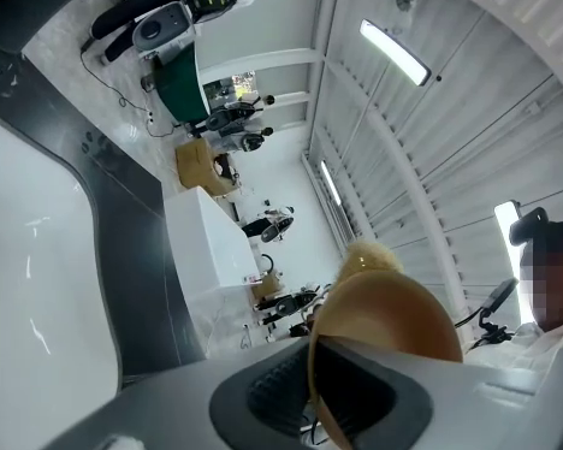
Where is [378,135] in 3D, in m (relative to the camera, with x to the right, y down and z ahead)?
(1.288, -1.289, 2.201)

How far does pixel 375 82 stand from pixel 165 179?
2.948 m

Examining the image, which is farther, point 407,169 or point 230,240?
point 407,169

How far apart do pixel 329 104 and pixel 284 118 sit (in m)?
1.105

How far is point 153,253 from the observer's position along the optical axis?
31.0 cm

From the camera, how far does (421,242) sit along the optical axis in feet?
6.790

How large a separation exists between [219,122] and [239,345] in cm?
364.7

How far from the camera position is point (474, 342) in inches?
45.50

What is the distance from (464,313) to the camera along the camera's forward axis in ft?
4.350

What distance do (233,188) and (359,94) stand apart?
95.20 inches

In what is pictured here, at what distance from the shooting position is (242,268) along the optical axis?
1614mm

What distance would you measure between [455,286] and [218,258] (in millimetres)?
2475

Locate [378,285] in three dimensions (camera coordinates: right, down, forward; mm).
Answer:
(71, 44, 117)

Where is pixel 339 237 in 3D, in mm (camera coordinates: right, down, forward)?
(1342, 279, 4045)

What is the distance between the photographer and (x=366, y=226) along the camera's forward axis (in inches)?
133.31

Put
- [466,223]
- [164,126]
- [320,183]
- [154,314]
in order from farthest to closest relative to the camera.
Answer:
[320,183]
[164,126]
[466,223]
[154,314]

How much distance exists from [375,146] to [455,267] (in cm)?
210.3

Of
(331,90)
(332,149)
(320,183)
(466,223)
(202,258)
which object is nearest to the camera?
(202,258)

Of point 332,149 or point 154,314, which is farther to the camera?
point 332,149

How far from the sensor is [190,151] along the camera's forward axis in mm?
2411

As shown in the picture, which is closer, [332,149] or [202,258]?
[202,258]

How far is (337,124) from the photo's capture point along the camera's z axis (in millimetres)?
3433

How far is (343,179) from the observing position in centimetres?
370.5
